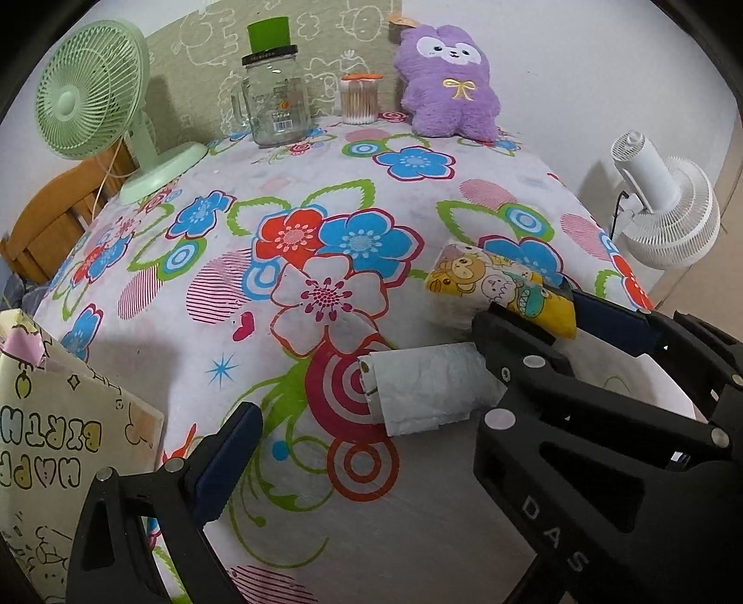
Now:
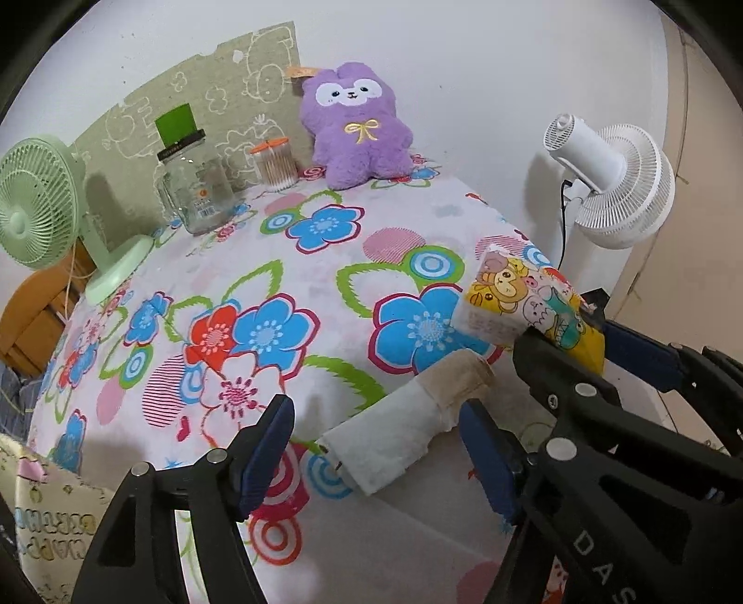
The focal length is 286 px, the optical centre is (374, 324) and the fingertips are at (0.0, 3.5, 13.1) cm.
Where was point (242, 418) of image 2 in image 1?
[333, 322]
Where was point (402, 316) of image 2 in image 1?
[505, 255]
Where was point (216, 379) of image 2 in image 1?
[298, 276]
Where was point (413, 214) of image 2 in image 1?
[502, 175]
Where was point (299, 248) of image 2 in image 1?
[391, 174]
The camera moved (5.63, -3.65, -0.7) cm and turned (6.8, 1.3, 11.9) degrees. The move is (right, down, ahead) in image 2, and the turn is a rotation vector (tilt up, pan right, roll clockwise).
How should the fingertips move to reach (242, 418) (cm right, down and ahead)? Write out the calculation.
Match in image 1: (333, 322)
Lens distortion: too large to triangulate
Depth: about 15.3 cm
Right of the camera: about -8.0 cm
Down from the camera: about 5.7 cm
Offset = (right, down, depth) - fingertips = (-8.0, 5.7, 15.3) - (0.0, 3.5, 13.1) = (-8.0, 2.2, 2.2) cm
Between the fingers? no
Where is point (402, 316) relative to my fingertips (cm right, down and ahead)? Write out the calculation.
Match in image 1: (505, 255)
Lens distortion: too large to triangulate
Depth: about 18.8 cm
Right of the camera = (x - centre x) * depth / focal length = (402 - 374) * 18.8 / 286 = 1.8 cm
Down from the camera = (y - centre y) * depth / focal length = (316 - 324) * 18.8 / 286 = -0.5 cm
Offset = (right, down, depth) - fingertips = (1.8, -0.5, 18.8) - (0.0, 3.5, 13.1) = (1.8, -4.0, 5.7) cm
Between the fingers? no
